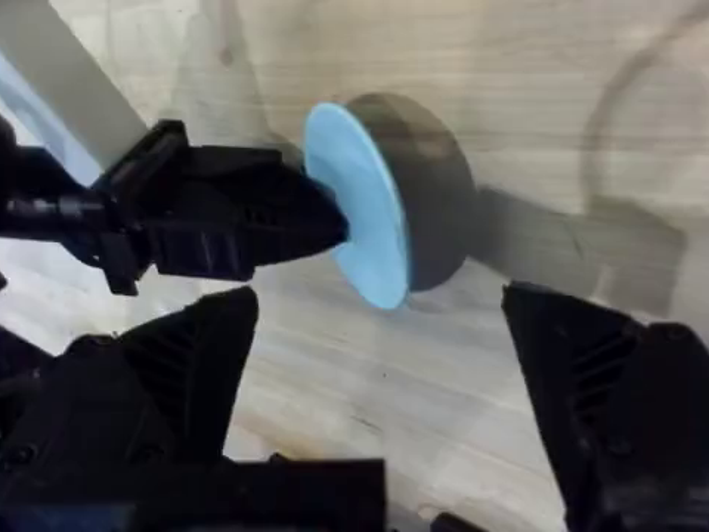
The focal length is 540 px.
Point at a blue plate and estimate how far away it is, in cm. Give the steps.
Pixel: (346, 164)
Edge pixels: (327, 104), (393, 308)
Apparent size = sqrt((393 - 327)**2 + (308 - 104)**2) = 214 px
Actual size ~ 11.0 cm
Depth = focal length * actual size / apparent size = 540 * 11.0 / 214 = 27.8 cm
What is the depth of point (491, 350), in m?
0.300
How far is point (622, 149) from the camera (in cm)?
22.7
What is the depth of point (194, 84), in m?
0.384
